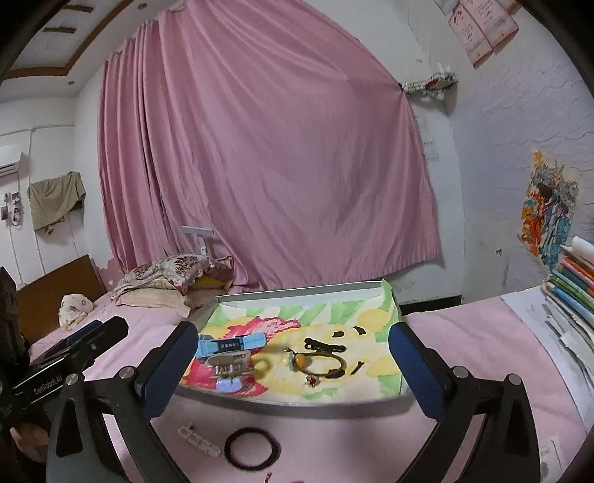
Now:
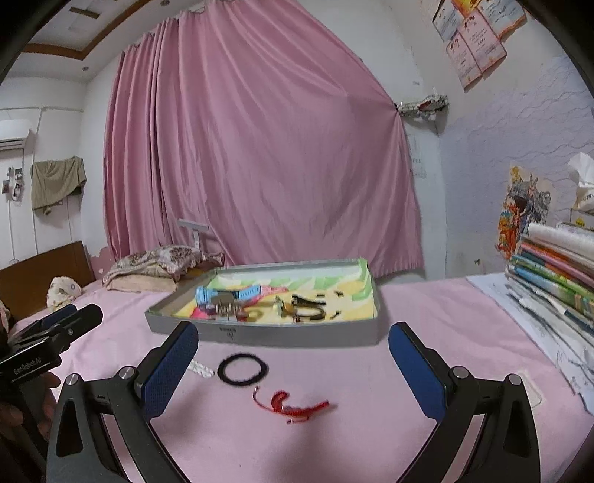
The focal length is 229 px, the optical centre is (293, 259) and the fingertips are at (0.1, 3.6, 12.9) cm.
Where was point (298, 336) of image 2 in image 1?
[314, 414]
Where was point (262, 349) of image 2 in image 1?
[273, 420]
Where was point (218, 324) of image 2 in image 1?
[219, 396]
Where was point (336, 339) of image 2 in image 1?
[358, 415]
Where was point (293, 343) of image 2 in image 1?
[309, 418]
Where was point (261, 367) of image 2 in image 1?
[272, 448]
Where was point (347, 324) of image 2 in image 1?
[370, 404]
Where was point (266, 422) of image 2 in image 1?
out of view
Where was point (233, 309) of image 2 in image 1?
[236, 369]
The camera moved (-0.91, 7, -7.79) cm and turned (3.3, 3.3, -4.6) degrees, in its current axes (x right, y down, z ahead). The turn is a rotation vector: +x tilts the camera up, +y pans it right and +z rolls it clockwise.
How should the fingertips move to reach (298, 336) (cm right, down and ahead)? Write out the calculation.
Same point in image 1: (314, 414)
Lens distortion: too large to triangulate
Estimated depth ≈ 25.1 cm
Right of the camera ≈ 0.6 cm
Down from the camera ≈ 8.8 cm
From the fingertips = (right, down, depth) - fingertips = (0.6, 8.8, 25.1) - (0.1, 3.6, 12.9) = (0.5, 5.2, 12.2) cm
Would closing now pinch that exact spot? no
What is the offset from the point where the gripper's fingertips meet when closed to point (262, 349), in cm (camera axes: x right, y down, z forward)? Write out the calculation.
Same point in image 1: (273, 420)
Lens distortion: too large to triangulate
Estimated depth ≈ 26.3 cm
Right of the camera ≈ -3.8 cm
Down from the camera ≈ 11.0 cm
From the fingertips = (right, down, depth) - fingertips = (-3.8, 11.0, 26.3) - (0.1, 3.6, 12.9) = (-3.9, 7.4, 13.4) cm
Would closing now pinch that exact spot? no
